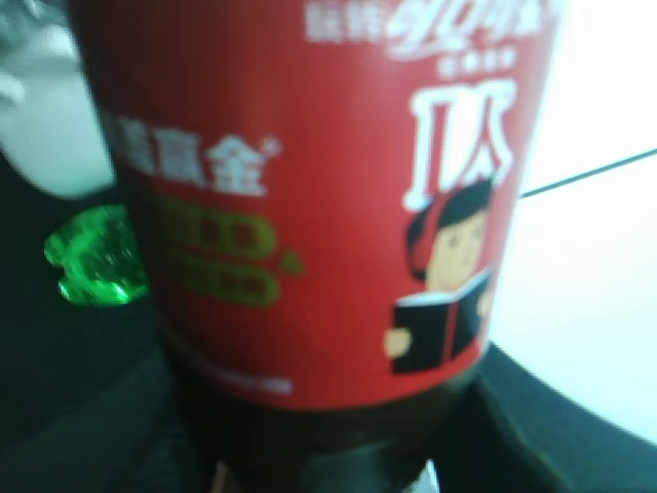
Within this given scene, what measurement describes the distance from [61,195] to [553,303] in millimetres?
361

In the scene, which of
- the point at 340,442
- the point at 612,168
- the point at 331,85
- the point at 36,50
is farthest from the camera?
the point at 612,168

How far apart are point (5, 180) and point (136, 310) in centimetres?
11.0

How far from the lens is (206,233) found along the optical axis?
0.06 metres

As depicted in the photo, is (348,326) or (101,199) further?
(101,199)

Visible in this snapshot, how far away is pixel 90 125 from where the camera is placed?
0.28 metres

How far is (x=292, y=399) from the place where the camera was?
68 mm

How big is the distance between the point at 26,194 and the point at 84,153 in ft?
0.12

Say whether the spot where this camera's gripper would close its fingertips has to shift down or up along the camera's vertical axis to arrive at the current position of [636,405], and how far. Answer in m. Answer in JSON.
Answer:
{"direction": "down", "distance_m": 0.121}

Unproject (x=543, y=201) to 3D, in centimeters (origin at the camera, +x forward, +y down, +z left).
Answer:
(39.0, -2.0, -16.4)

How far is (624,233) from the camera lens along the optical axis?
1.262 feet

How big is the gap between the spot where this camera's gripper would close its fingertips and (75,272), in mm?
218

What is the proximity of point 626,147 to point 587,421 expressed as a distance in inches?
14.44

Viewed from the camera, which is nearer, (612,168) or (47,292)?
(47,292)

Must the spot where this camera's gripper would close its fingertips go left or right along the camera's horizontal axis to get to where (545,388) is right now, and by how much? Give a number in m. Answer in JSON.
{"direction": "right", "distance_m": 0.034}

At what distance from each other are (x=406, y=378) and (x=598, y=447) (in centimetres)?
2.4

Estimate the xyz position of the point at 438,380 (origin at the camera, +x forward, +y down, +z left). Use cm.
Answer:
(7.3, 2.2, -1.6)

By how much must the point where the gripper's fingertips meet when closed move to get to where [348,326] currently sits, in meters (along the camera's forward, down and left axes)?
(-0.059, -0.013, -0.003)

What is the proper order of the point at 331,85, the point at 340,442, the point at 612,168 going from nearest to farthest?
1. the point at 331,85
2. the point at 340,442
3. the point at 612,168

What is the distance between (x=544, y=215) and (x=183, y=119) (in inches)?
15.14

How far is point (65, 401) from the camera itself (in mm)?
268

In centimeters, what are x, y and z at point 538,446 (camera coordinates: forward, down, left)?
(6.2, 2.7, -2.5)

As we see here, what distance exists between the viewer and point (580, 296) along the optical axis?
1.310 ft

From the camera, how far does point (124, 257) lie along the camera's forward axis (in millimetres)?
309

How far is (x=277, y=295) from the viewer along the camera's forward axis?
0.198ft

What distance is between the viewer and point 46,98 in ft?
0.88

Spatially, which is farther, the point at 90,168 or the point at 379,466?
the point at 90,168
